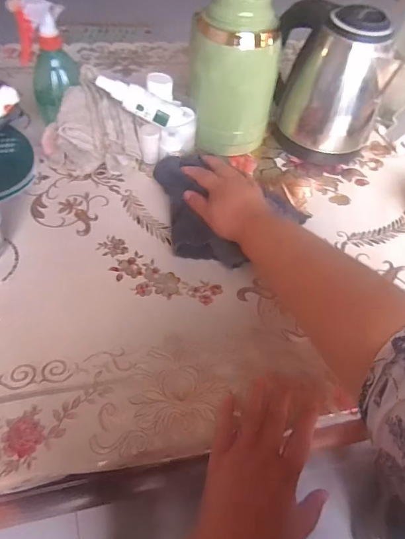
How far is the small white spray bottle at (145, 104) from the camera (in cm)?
49.4
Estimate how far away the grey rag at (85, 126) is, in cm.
53.6
